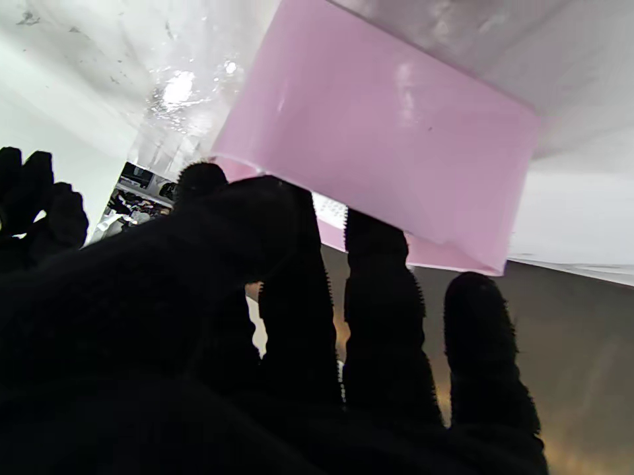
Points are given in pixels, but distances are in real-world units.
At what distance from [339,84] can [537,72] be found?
2.48 inches

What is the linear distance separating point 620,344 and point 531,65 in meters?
0.286

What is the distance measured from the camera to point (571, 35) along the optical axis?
0.098 m

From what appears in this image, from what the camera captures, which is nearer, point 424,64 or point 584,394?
point 424,64

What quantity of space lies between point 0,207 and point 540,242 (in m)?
0.340

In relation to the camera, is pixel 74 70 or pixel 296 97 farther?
pixel 74 70

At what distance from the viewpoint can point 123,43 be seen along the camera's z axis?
204mm

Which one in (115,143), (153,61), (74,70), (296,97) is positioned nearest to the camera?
(296,97)

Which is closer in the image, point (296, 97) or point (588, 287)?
point (296, 97)

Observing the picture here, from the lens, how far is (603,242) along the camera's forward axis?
0.765 ft

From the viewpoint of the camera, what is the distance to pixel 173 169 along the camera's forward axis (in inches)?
25.27

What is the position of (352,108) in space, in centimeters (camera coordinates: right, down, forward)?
(1.0, -3.8, 10.8)

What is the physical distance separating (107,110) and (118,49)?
0.194 metres

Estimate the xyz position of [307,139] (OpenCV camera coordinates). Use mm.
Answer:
(-3, -28, 103)

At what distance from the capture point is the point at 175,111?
0.963 feet

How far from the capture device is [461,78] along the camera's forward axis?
12.0 centimetres

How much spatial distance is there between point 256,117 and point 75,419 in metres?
0.083

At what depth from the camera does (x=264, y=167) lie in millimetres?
100

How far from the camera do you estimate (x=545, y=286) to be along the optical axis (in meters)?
0.342

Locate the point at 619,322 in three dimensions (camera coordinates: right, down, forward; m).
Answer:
(0.244, 0.069, 0.297)

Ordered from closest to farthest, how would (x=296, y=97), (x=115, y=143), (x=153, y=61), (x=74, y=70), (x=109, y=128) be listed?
(x=296, y=97) < (x=153, y=61) < (x=74, y=70) < (x=109, y=128) < (x=115, y=143)

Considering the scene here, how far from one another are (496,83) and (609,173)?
0.072 metres

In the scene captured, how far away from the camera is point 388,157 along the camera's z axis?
10.9 cm
